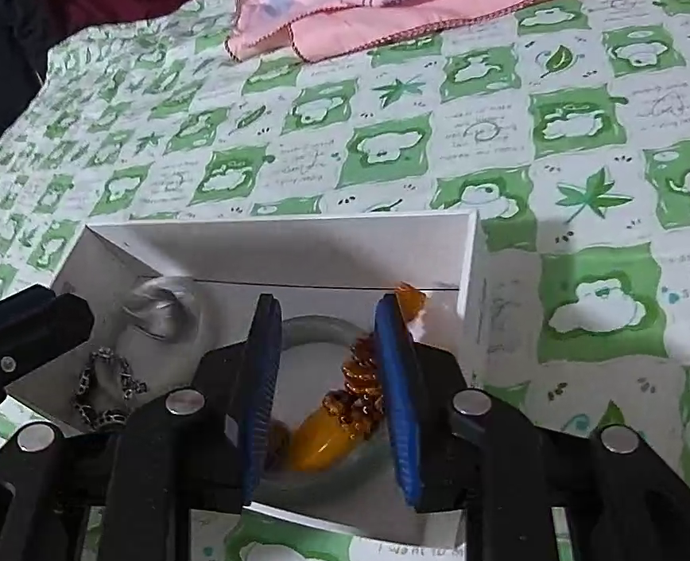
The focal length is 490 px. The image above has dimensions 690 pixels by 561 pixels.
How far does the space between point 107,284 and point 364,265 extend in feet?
0.448

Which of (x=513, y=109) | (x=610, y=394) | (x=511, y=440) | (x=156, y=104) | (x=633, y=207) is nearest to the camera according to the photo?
(x=511, y=440)

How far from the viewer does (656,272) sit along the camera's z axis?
147 millimetres

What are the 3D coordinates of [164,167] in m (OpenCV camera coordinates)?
(-0.118, -0.071, 0.299)

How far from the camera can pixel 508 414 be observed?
0.076 metres

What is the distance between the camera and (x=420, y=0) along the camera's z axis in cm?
27.6

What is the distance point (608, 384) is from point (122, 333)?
21.3 cm

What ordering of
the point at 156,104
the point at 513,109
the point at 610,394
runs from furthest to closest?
the point at 156,104 → the point at 513,109 → the point at 610,394

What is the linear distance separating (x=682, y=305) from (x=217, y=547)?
7.00 inches

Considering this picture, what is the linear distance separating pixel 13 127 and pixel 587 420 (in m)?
0.682

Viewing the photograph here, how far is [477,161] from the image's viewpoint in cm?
20.8

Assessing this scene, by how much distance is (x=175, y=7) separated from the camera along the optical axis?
19.96 inches

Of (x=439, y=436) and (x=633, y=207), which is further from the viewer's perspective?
(x=633, y=207)

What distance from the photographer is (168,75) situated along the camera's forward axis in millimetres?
389

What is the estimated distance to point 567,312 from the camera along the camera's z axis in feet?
0.508

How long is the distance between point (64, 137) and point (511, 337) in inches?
17.58

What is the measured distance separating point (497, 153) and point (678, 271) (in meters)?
0.097

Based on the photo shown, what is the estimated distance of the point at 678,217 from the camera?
0.153 metres

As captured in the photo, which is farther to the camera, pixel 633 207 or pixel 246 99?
pixel 246 99

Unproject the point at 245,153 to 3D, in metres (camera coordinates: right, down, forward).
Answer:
(-0.059, -0.074, 0.278)

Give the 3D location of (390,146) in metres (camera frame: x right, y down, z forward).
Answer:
(0.023, -0.066, 0.234)

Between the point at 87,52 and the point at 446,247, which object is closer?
the point at 446,247

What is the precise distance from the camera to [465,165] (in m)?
0.209
